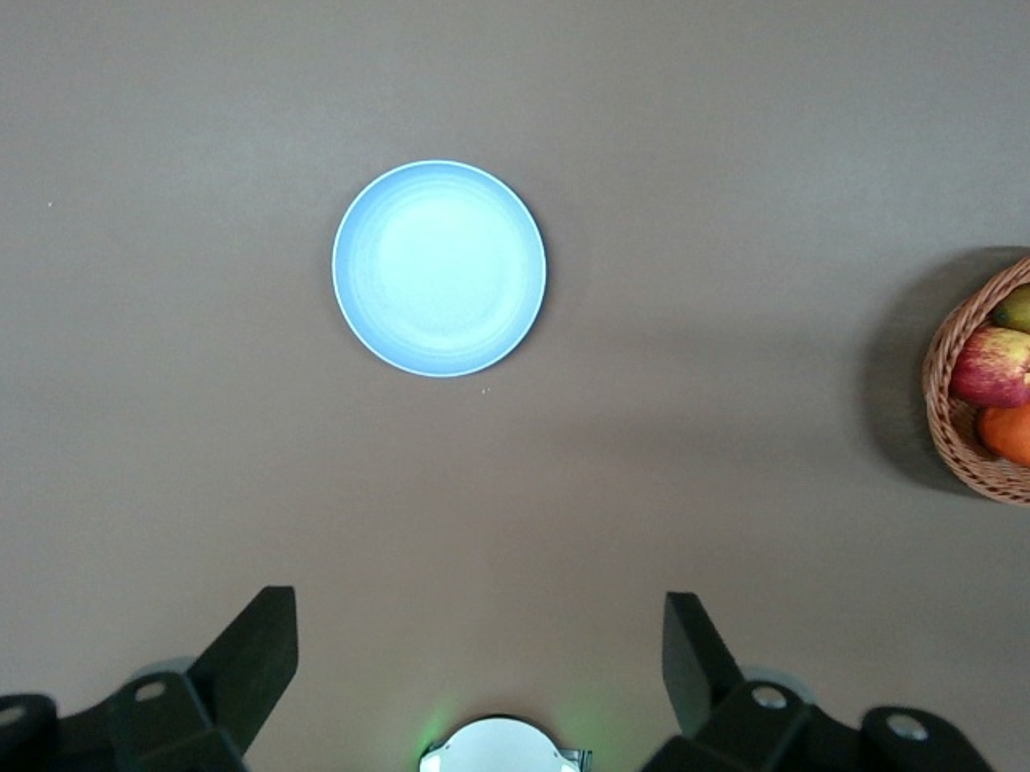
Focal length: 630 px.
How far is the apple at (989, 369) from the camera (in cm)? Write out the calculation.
Real size ≈ 7.1 cm
Edges: (989, 325), (989, 406)
Apparent size = 406 - 325 = 81 px
Depth = focal length · real size / apparent size = 630 · 7.1 / 81 = 55.2 cm
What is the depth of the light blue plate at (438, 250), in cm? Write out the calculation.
Real size ≈ 19.7 cm
Edges: (439, 161), (439, 375)
Apparent size = 375 - 161 = 214 px
Depth = focal length · real size / apparent size = 630 · 19.7 / 214 = 58.0 cm
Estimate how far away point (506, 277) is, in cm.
59.2
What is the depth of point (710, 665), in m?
0.116
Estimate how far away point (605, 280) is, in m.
0.602
